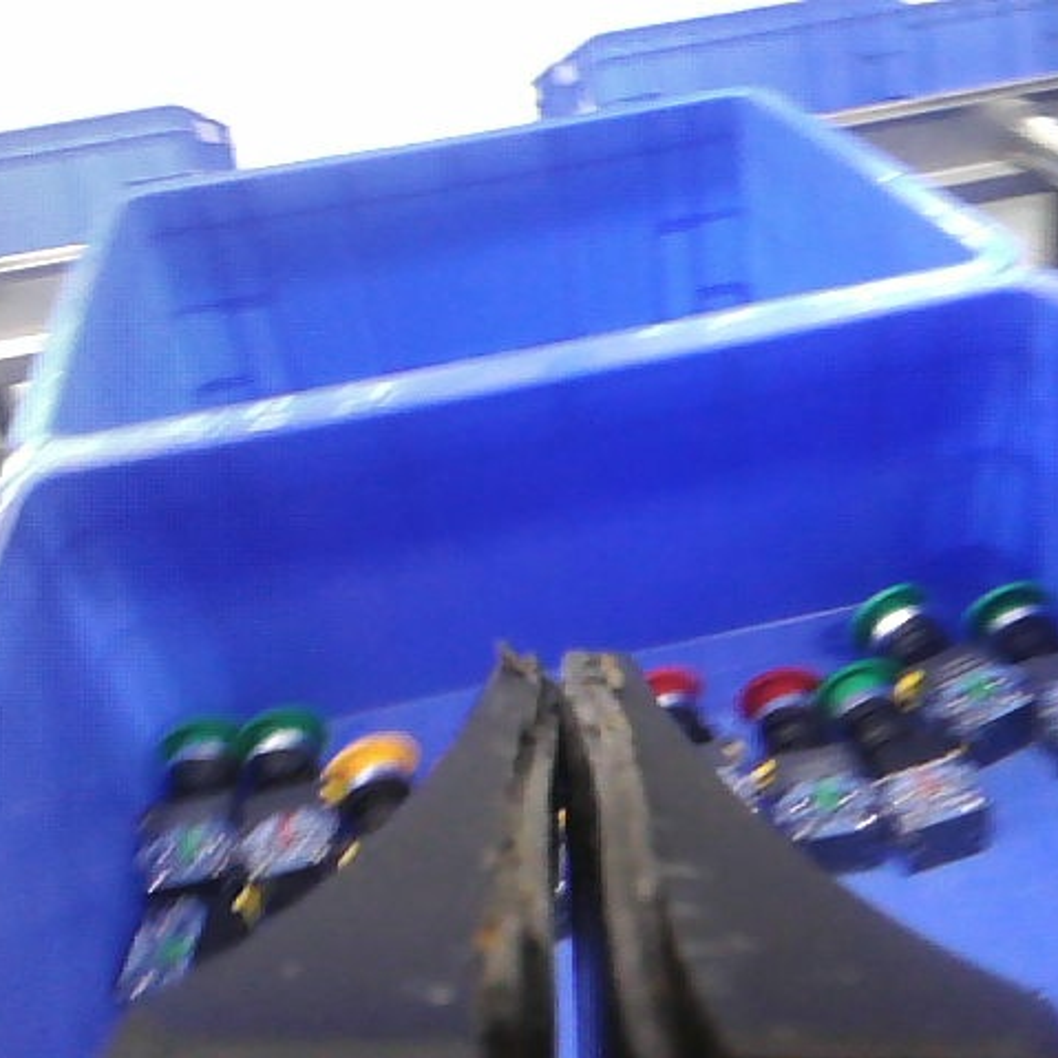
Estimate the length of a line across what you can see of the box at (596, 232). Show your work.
Real span ≈ 43.2 cm
Edge pixels: (53, 324), (915, 179)
Apparent span = √((915 - 53)² + (324 - 179)²) = 874 px
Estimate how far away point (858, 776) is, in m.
0.411
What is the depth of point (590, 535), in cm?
46.7
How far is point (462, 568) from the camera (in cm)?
46.3
